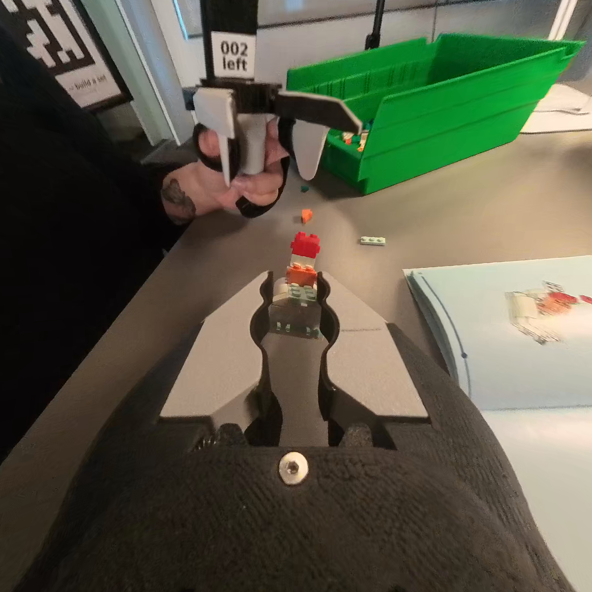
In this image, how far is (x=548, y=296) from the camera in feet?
0.560

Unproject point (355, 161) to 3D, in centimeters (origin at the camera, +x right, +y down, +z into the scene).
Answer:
(6.7, -15.0, 27.6)

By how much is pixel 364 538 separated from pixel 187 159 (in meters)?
3.041

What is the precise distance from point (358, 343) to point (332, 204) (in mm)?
261

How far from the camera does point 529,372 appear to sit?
14.7 cm

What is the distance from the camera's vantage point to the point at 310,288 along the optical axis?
149 mm

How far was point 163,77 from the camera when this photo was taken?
7.972 feet

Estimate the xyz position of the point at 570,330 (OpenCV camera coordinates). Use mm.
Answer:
(168, 21, 152)

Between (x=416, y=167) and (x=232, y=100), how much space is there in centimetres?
26.3

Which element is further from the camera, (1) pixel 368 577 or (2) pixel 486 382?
(2) pixel 486 382

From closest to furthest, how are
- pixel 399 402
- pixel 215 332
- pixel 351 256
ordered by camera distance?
pixel 399 402 → pixel 215 332 → pixel 351 256

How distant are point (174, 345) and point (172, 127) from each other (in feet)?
10.698

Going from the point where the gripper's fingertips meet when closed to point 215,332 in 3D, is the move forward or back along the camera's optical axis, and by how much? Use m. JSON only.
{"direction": "back", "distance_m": 0.062}

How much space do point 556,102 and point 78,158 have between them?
28.22 inches

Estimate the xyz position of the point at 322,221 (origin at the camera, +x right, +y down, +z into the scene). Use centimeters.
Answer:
(3.1, -8.7, 29.1)

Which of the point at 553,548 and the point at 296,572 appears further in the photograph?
the point at 553,548

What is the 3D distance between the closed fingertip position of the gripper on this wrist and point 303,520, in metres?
0.122

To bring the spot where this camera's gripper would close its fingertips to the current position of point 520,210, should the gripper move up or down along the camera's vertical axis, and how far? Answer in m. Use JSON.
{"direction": "up", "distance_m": 0.078}

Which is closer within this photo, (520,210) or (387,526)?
(387,526)

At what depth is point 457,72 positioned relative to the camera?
15.78 inches

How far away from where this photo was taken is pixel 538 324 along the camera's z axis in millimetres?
157

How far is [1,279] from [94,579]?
9.40 inches

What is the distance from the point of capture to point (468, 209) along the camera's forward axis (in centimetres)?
27.6

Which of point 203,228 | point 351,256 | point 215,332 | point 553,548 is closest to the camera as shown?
point 215,332

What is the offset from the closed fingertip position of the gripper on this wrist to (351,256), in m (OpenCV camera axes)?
(0.056, -0.025, 0.095)

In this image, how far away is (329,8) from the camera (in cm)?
200.3

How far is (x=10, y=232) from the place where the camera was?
0.606 feet
